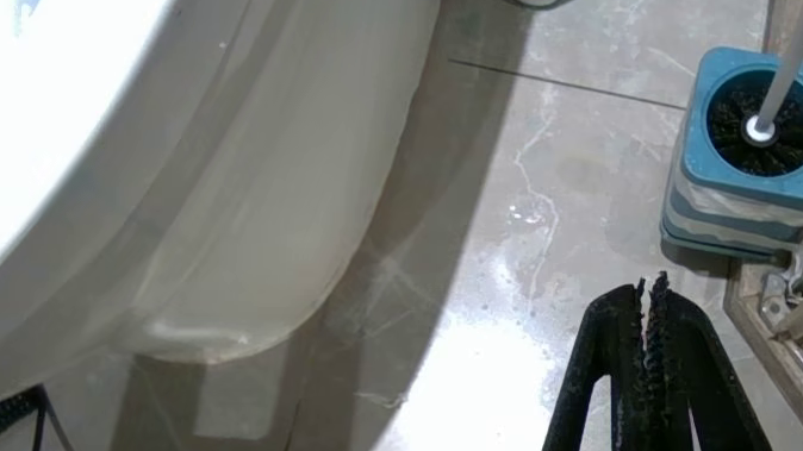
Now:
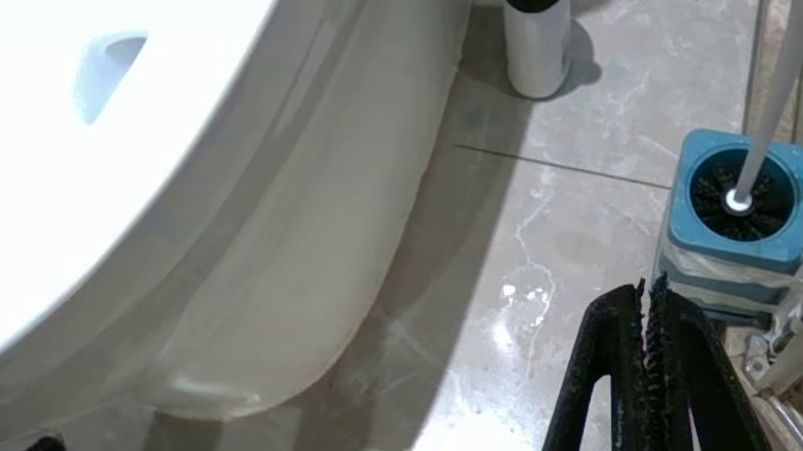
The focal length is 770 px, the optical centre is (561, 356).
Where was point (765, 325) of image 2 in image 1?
[784, 263]
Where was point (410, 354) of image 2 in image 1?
[404, 292]
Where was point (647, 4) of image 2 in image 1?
out of view
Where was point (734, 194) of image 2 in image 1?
[755, 122]
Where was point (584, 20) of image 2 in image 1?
out of view
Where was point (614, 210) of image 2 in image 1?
[622, 132]
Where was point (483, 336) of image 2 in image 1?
[481, 272]
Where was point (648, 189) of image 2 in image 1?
[659, 110]
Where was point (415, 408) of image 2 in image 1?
[410, 350]
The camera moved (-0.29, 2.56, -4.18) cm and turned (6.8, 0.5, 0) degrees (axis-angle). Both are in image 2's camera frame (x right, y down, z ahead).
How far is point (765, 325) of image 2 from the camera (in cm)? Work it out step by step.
In image 1: (784, 263)
Lens distortion: small
Corrected for the turn = (784, 263) rotated by (-6.8, -0.5, 0) degrees = (775, 355)
Shift in y = 355 - 325 = 30 px
Pixels from centre = 355 - 356 = -1 px
Depth = (focal length × move down - pixels from centre × move ahead) / shift = (770 × 2.56 - (-1) × (-4.18)) / 30 = (1971.2 - 4.18) / 30 = 1967.02 / 30 = 65.6 cm
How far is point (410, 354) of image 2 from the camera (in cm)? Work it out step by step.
In image 1: (404, 292)
Lens distortion: small
Corrected for the turn = (404, 292) rotated by (-6.8, -0.5, 0) degrees = (397, 384)
Shift in y = 384 - 354 = 30 px
Pixels from centre = 384 - 356 = 28 px
Depth = (focal length × move down - pixels from centre × move ahead) / shift = (770 × 2.56 - 28 × (-4.18)) / 30 = (1971.2 - (-117.04)) / 30 = 2088.24 / 30 = 69.6 cm
